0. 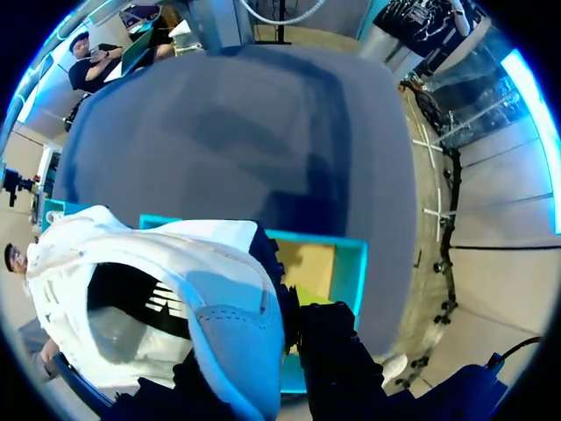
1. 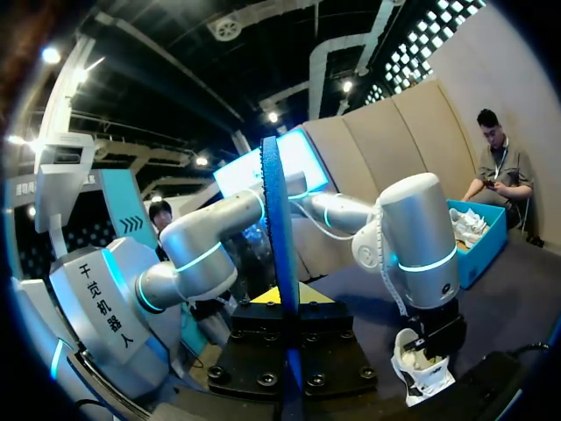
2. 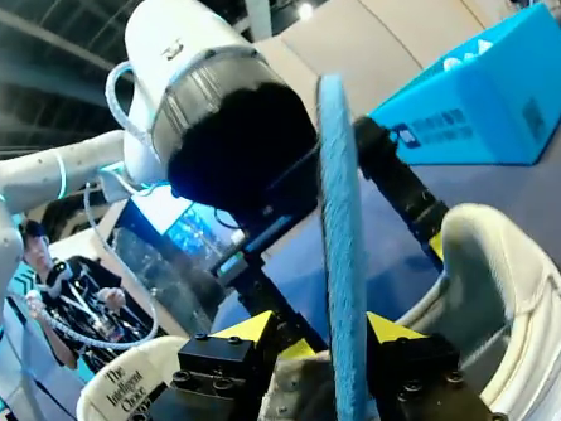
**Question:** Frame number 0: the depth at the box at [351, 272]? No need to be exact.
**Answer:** 29 centimeters

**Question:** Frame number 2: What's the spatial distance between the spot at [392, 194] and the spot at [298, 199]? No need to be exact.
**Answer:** 5 centimeters

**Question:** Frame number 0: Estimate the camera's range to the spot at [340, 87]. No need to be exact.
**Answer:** 44 centimeters

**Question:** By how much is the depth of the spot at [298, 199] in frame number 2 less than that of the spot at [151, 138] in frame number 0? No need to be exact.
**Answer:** 27 centimeters

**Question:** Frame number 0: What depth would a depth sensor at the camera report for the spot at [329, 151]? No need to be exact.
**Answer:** 41 centimeters

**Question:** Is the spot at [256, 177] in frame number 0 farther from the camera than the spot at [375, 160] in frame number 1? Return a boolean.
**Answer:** false

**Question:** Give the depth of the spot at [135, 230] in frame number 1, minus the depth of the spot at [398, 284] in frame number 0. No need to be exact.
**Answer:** 136 centimeters

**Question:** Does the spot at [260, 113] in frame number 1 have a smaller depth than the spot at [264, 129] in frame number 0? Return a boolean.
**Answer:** false

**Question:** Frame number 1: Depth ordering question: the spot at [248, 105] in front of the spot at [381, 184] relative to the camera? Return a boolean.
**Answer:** false

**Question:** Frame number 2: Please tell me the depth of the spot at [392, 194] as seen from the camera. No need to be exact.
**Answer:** 14 centimeters

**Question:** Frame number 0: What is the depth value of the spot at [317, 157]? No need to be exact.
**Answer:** 41 centimeters

